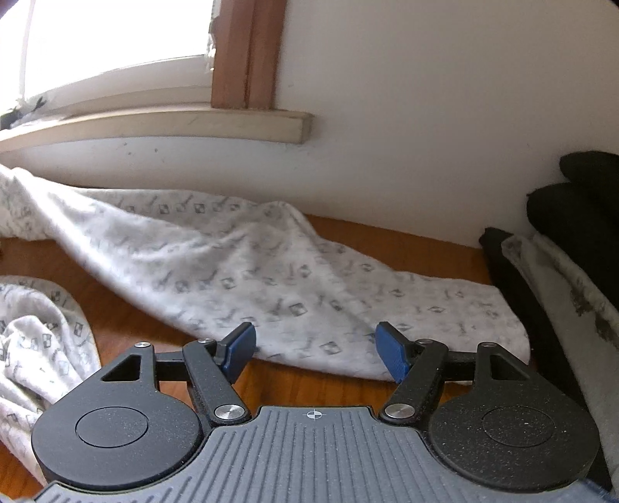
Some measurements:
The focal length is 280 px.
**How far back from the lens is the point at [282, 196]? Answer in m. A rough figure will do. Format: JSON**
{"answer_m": 0.31}

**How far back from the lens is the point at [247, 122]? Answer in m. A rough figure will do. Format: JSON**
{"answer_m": 0.24}

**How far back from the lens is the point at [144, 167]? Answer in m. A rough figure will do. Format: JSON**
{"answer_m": 0.30}

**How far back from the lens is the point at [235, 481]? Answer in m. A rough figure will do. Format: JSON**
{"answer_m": 0.04}

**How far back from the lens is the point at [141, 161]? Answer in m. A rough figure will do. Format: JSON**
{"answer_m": 0.30}

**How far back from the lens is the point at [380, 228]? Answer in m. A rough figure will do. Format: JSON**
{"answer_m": 0.31}

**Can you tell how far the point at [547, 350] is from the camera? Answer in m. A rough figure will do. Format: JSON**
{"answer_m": 0.18}

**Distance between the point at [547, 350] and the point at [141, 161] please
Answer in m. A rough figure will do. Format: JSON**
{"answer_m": 0.47}

